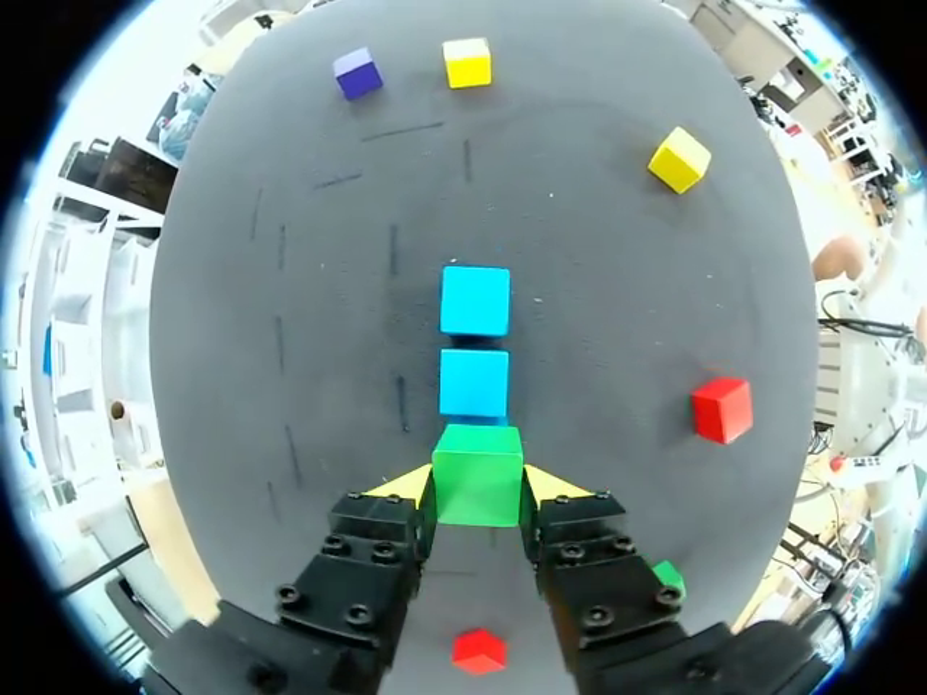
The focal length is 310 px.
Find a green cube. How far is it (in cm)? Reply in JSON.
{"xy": [478, 459], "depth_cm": 9.8}
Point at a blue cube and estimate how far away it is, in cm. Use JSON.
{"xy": [474, 293], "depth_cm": 13.5}
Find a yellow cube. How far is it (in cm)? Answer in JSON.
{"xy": [681, 159], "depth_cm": 12.8}
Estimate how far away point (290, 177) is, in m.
0.167
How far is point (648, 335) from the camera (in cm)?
16.0
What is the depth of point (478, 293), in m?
0.135
